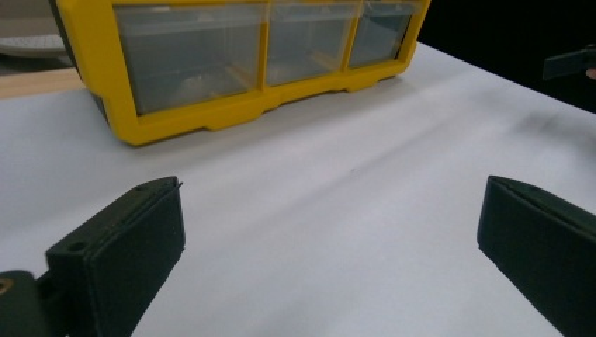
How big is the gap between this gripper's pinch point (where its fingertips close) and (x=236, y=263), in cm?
9.9

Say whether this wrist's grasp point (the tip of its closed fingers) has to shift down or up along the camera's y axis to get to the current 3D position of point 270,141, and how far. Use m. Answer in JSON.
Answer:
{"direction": "up", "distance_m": 0.033}

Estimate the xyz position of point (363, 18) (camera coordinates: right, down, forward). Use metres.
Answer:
(0.074, -0.172, 0.347)

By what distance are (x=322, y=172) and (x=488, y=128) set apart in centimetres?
24.9

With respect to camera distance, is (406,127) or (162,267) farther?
(406,127)

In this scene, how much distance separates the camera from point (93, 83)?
194mm

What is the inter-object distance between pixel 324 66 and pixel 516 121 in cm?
27.1

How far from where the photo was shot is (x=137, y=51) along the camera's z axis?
8.33 inches

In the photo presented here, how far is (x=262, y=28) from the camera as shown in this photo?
0.863 ft

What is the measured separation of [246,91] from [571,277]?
27.3 centimetres

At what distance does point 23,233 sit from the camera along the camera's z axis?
17.8 cm

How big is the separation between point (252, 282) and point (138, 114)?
0.158 m

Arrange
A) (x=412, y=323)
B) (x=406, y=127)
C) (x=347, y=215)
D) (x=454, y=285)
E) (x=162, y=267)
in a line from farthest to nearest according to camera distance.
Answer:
(x=406, y=127) → (x=347, y=215) → (x=454, y=285) → (x=412, y=323) → (x=162, y=267)

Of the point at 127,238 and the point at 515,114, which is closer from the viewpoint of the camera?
the point at 127,238

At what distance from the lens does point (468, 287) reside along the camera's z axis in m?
0.197

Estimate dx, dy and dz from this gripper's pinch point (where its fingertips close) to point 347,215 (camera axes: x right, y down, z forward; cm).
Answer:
(2.8, 2.8, 11.5)

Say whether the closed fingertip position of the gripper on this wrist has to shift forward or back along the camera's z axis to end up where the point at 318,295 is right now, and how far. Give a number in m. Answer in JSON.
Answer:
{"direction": "forward", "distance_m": 0.063}

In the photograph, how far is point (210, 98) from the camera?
27.4 cm

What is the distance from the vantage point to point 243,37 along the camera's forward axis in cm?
26.0

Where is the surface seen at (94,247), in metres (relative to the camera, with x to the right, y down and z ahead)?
(-0.038, 0.015, 0.057)

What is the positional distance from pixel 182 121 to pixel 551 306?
0.819 ft

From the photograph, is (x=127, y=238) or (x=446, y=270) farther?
(x=446, y=270)

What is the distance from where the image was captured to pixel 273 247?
0.647ft

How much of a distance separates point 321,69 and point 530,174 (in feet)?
0.810

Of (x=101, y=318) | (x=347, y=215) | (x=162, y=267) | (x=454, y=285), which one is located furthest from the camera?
(x=347, y=215)

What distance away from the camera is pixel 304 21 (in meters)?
0.280

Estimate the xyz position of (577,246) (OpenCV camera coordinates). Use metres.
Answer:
(0.058, 0.016, 0.063)
